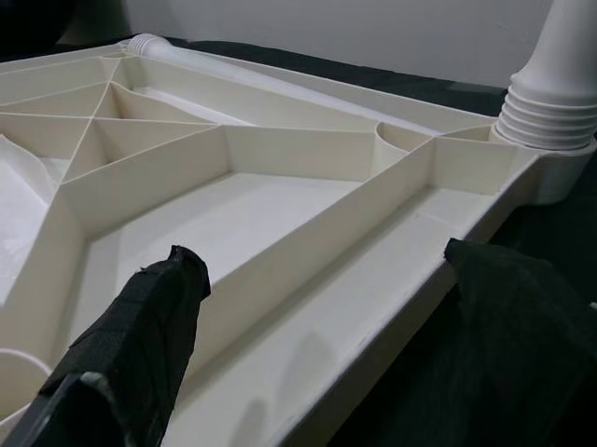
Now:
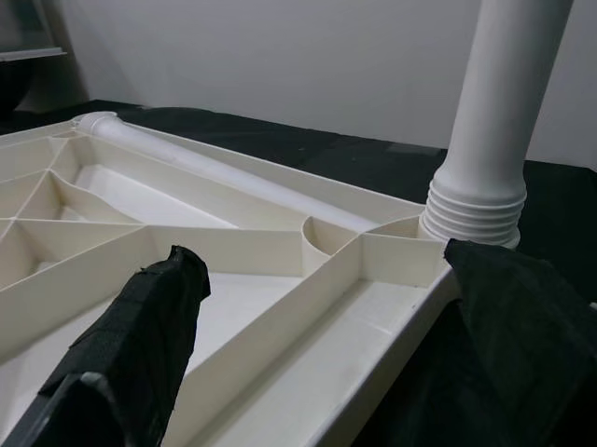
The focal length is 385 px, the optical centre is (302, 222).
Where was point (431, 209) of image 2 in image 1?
[507, 113]
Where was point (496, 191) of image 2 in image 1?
[580, 90]
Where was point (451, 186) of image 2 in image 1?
[533, 86]
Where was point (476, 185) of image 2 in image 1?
[559, 83]
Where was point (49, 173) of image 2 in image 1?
[111, 85]
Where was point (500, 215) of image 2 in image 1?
[581, 116]
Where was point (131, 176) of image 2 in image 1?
[185, 96]
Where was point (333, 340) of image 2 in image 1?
[405, 233]
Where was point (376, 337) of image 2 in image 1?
[447, 233]
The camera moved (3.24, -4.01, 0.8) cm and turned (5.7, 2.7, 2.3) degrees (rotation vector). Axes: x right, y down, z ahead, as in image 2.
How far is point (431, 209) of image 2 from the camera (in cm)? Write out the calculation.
Same point in image 1: (507, 113)
Lens distortion: small
Corrected for the turn = (507, 113) rotated by (-5.7, -2.7, -2.3) degrees = (476, 148)
Disparity in y = 148 - 209 = -61 px
Pixels from centre = 148 - 222 = -74 px
Depth = (focal length * move down - pixels from centre * move ahead) / disparity = (385 * (-4.01) - (-74) * 0.8) / (-61) = (-1543.85 - (-59.2)) / (-61) = -1484.65 / (-61) = 24.3 cm
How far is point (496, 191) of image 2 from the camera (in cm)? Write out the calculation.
Same point in image 1: (580, 90)
Lens distortion: small
Corrected for the turn = (580, 90) rotated by (-5.7, -2.7, -2.3) degrees = (541, 125)
Disparity in y = 125 - 191 = -66 px
Pixels from centre = 125 - 222 = -97 px
Depth = (focal length * move down - pixels from centre * move ahead) / disparity = (385 * (-4.01) - (-97) * 0.8) / (-66) = (-1543.85 - (-77.6)) / (-66) = -1466.25 / (-66) = 22.2 cm
